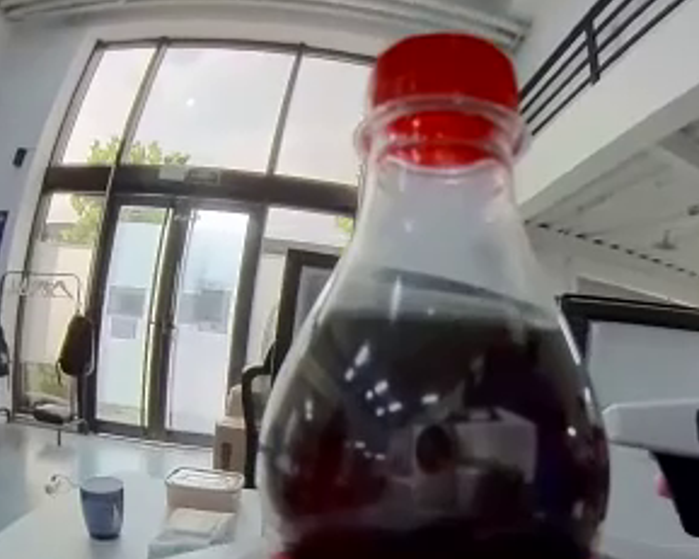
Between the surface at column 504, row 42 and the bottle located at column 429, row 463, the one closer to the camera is the bottle located at column 429, row 463.
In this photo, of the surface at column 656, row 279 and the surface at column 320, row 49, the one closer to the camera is the surface at column 656, row 279.
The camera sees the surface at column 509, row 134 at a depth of 0.07 meters.
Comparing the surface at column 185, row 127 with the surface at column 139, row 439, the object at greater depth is the surface at column 185, row 127.
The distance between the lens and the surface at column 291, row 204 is 3.75 meters.
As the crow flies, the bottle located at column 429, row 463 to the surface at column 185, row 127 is 4.53 meters.
